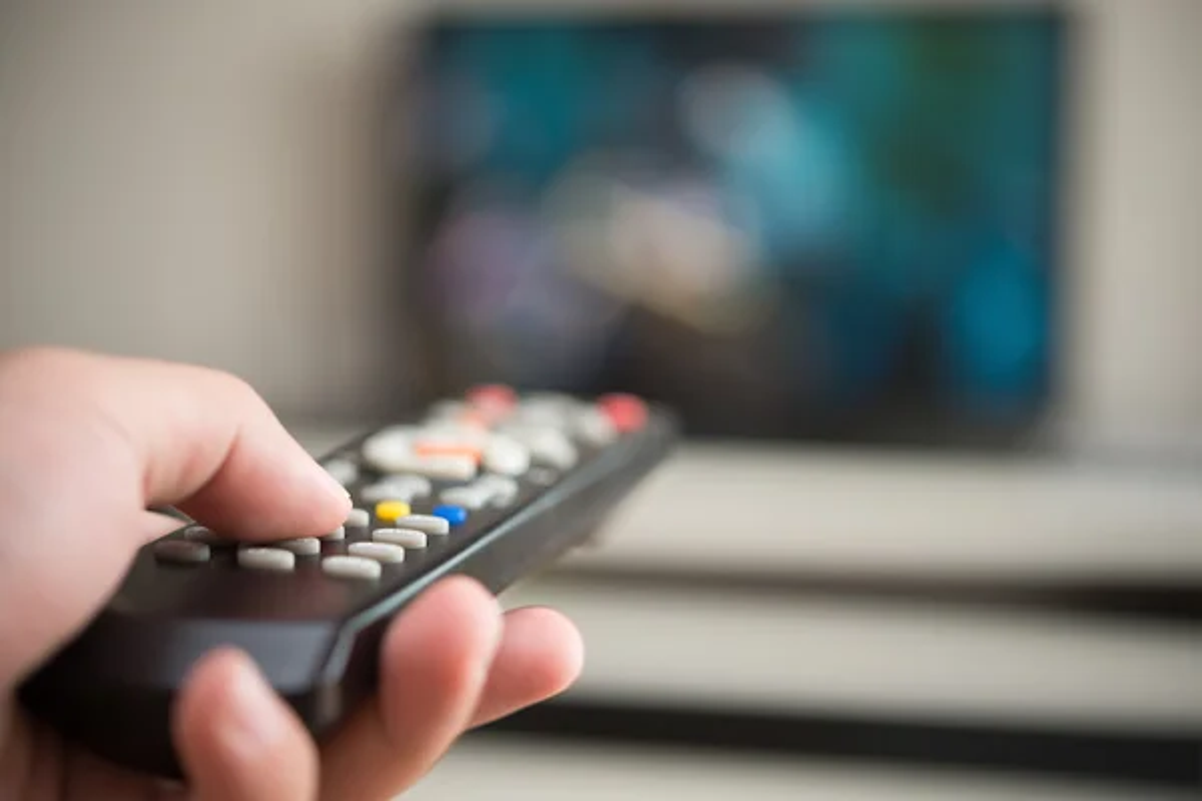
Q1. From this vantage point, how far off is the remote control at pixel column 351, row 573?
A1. ~363 millimetres

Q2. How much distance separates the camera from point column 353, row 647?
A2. ~335 millimetres

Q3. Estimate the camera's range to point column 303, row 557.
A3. ~377 millimetres

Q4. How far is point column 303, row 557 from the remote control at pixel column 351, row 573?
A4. ~18 millimetres

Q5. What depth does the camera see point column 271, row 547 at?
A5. ~378 millimetres

